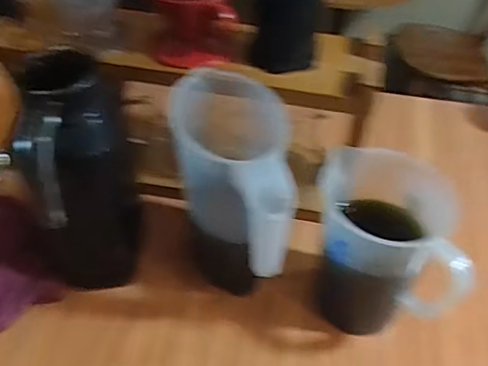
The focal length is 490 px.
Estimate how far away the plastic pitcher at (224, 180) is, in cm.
50.0
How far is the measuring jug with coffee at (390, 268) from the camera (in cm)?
48.7
